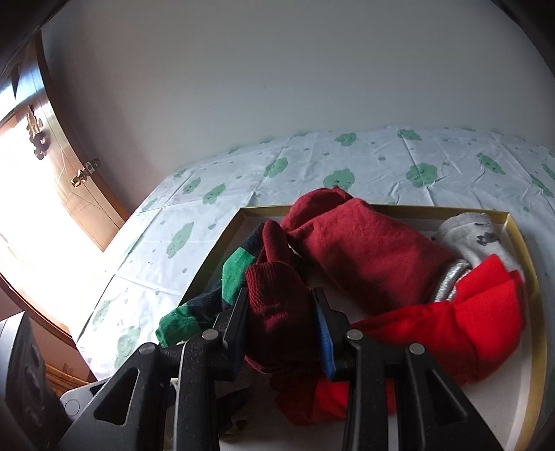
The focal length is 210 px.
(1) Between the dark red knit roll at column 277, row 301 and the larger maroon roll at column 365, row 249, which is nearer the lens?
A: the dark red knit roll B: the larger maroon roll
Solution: A
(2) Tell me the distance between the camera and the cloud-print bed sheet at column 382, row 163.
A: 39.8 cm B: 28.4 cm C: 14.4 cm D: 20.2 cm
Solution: B
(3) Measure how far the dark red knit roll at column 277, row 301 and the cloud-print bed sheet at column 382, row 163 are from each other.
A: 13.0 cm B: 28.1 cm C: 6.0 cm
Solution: B
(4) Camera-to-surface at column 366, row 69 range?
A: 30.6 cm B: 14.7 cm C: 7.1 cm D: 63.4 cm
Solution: A
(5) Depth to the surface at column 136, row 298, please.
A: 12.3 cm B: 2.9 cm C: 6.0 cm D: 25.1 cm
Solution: D
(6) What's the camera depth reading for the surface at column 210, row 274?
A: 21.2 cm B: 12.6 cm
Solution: A
